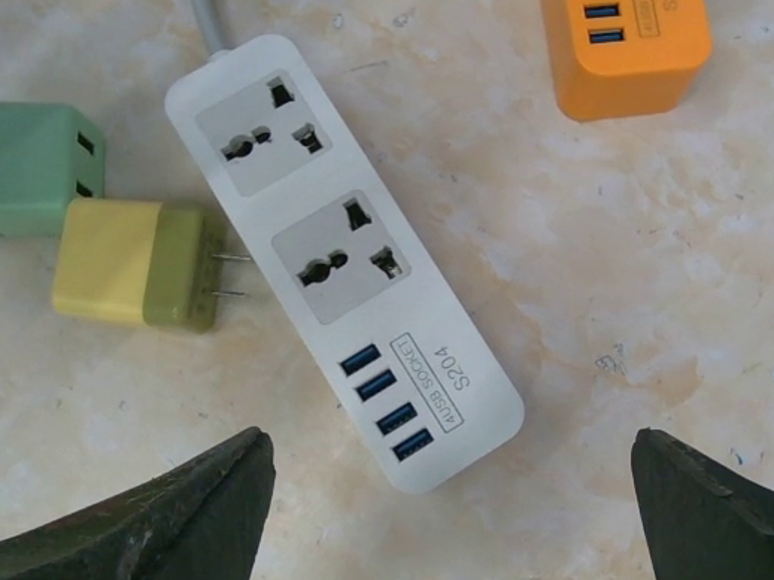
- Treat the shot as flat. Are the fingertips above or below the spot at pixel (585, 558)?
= Above
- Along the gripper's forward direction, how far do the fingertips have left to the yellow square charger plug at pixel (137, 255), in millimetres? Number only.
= 78
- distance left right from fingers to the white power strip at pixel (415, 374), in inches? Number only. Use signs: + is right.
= -0.6
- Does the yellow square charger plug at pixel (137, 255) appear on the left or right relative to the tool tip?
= left
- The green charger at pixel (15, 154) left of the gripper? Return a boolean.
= True
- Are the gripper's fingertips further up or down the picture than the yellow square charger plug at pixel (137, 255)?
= Down
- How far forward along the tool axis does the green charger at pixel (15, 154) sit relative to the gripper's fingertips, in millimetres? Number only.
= 106
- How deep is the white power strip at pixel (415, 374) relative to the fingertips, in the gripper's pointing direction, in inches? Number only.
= 1.8
